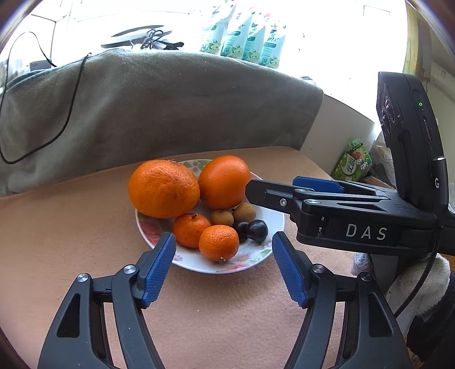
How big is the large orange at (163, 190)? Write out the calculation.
Actual span ~ 5.5 cm
Endpoints: (163, 159), (163, 218)
Apparent span = 218 - 159 = 59 px
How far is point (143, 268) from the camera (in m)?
0.072
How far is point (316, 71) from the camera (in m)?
1.159
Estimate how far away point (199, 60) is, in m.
0.197
